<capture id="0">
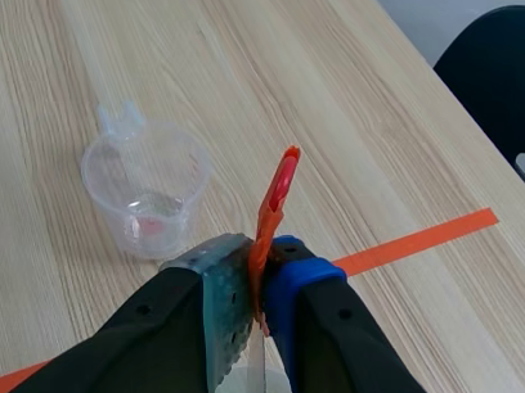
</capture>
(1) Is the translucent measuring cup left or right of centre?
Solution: Left
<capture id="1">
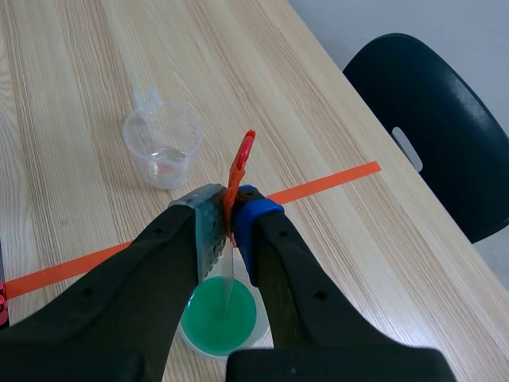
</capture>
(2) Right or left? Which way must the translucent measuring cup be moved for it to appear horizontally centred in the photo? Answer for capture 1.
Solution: Right
